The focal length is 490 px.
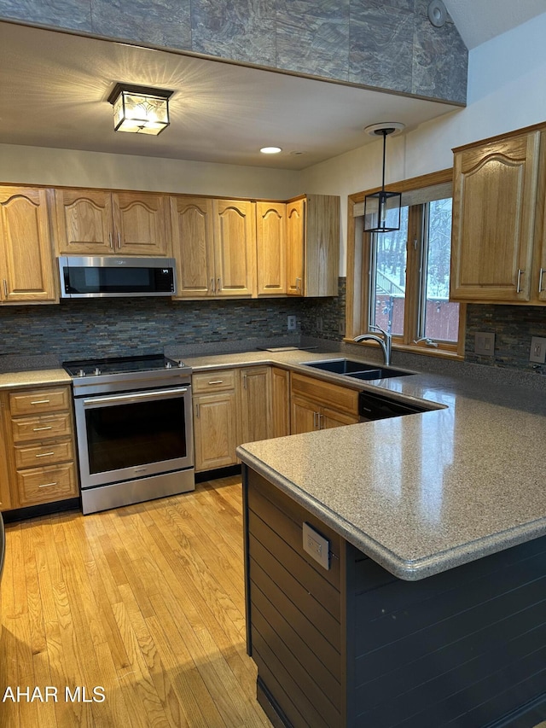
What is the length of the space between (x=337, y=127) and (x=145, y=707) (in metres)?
3.14

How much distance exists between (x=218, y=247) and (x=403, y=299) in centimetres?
145

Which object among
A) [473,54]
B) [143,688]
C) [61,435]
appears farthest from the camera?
[61,435]

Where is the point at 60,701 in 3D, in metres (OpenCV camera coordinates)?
(-0.78, 1.24, 1.81)

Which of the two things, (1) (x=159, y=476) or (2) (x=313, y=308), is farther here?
(2) (x=313, y=308)

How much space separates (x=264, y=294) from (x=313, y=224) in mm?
673

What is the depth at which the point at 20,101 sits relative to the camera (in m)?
2.55

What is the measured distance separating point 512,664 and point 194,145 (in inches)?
134

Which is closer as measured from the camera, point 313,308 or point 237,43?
point 237,43

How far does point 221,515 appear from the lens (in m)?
3.22

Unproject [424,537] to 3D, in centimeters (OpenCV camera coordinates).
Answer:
(34, 39, 111)

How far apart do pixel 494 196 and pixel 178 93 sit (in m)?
1.60

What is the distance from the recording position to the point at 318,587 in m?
1.38

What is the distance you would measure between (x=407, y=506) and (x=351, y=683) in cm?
47

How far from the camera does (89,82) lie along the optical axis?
90.0 inches

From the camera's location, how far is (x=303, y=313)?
15.0 feet

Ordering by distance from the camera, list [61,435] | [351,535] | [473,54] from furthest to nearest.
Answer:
1. [61,435]
2. [473,54]
3. [351,535]

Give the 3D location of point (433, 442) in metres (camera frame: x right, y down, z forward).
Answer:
(0.58, 0.28, 1.79)

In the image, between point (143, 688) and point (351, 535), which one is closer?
point (351, 535)

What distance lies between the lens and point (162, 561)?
271cm

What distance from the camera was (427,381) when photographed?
9.30 ft

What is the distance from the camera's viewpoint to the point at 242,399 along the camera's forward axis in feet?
12.4

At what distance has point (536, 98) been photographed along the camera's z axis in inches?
94.0
